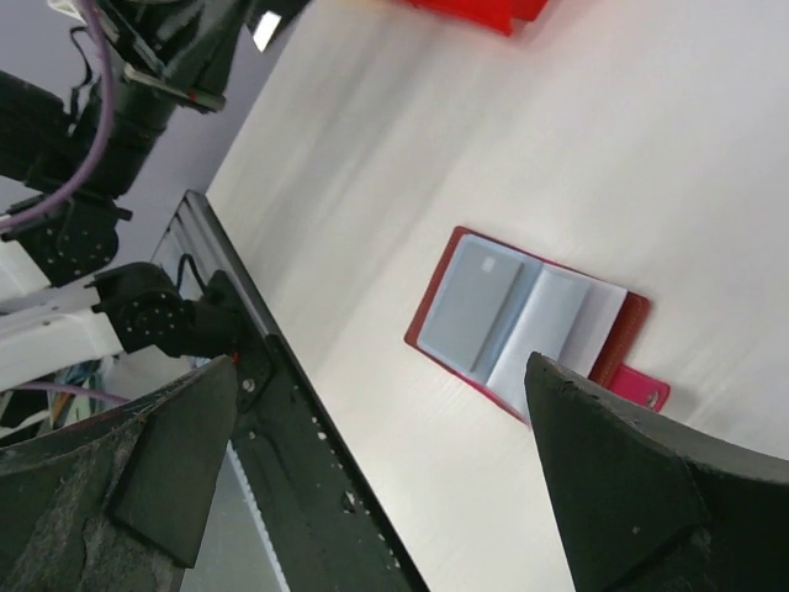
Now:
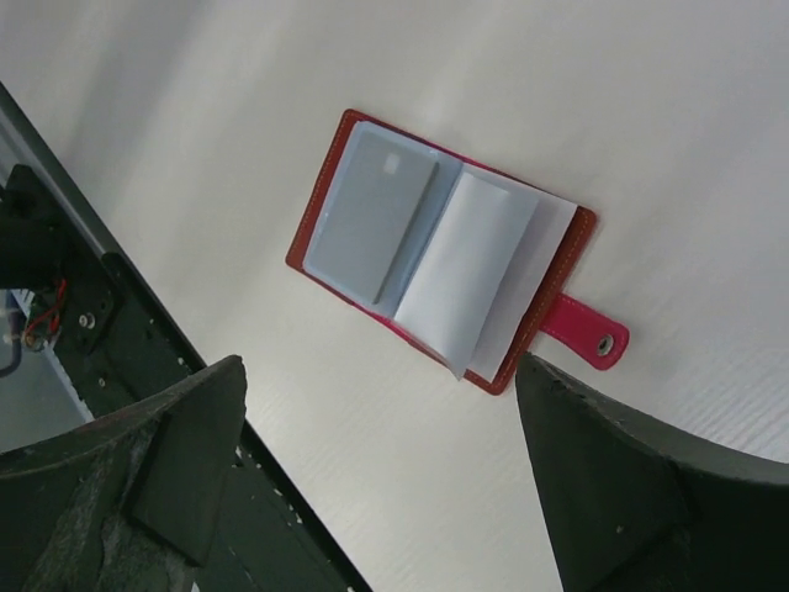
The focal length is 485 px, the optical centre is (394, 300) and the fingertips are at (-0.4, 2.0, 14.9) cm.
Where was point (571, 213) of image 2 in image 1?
[622, 297]
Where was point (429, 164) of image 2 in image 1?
[516, 264]
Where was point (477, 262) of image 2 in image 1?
[551, 336]
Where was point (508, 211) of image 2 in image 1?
[571, 295]
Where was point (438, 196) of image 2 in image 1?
[523, 288]
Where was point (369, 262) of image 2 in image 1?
[468, 339]
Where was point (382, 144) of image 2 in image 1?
[482, 251]
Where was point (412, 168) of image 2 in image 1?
[503, 267]
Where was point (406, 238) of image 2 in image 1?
[497, 320]
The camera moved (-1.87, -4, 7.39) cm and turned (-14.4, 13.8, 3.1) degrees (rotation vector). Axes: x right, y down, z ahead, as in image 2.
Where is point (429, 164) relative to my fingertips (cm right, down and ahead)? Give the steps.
In image 1: (516, 264)
Lens distortion: small
Corrected for the turn = (516, 264) rotated by (14.4, -13.8, -3.1) degrees = (394, 135)
Disparity in x = 394 - 429 = -35 px
Pixels from centre = 394 - 394 = 0 px
Depth = (focal length * move right - pixels from centre * move ahead) / disparity = (485 * (-1.87) - 0 * 7.39) / (-35) = (-906.95 - 0) / (-35) = -906.95 / (-35) = 25.9 cm
Right of the camera = (x - centre x) * depth / focal length = (429 - 394) * 25.9 / 485 = 1.9 cm
Down from the camera = (y - centre y) * depth / focal length = (164 - 300) * 25.9 / 485 = -7.3 cm
From the fingertips = (right, down, depth) - fingertips = (1.9, -7.3, 25.9) - (-0.4, 2.0, 14.9) = (2.3, -9.3, 11.0) cm
Between the fingers? no
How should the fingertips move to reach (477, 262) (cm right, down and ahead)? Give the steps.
In image 1: (551, 336)
Lens distortion: small
Corrected for the turn = (551, 336) rotated by (14.4, -13.8, -3.1) degrees = (428, 209)
Disparity in y = 209 - 262 = -53 px
Pixels from centre = 209 - 300 = -91 px
Depth = (focal length * move down - pixels from centre * move ahead) / disparity = (485 * (-4) - (-91) * 7.39) / (-53) = (-1940 - (-672.49)) / (-53) = -1267.51 / (-53) = 23.9 cm
Right of the camera = (x - centre x) * depth / focal length = (477 - 394) * 23.9 / 485 = 4.1 cm
Down from the camera = (y - centre y) * depth / focal length = (262 - 300) * 23.9 / 485 = -1.9 cm
From the fingertips = (right, down, depth) - fingertips = (4.1, -1.9, 23.9) - (-0.4, 2.0, 14.9) = (4.5, -3.9, 9.0) cm
Between the fingers? no
